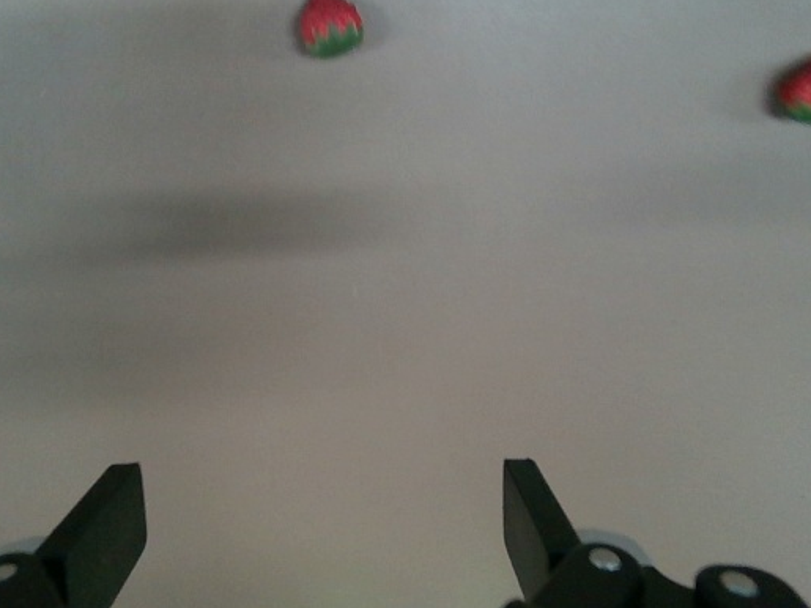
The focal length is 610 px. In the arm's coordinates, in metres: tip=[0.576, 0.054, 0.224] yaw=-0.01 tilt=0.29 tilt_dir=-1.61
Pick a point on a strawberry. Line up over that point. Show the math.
Strawberry: at (331, 24)
Where the gripper would land: (345, 198)
Gap right in the picture ~ -0.004 m
Gap up in the picture ~ 0.101 m
Picture right, in the arm's axes = (cos(yaw), sin(yaw)) = (cos(-0.01), sin(-0.01)) = (1.000, -0.010)
Picture up, in the arm's axes = (-sin(yaw), cos(yaw)) = (0.010, 1.000)
Move = gap right * picture right + gap up * picture up = -0.004 * (1.000, -0.010) + 0.101 * (0.010, 1.000) = (-0.003, 0.101) m
Target = tip + move = (0.576, 0.054) + (-0.003, 0.101) = (0.573, 0.155) m
Distance to move = sqrt((-0.003)**2 + 0.101**2) = 0.101 m
Already lined up (within 0.02 m)? 0.101 >= 0.02, so no
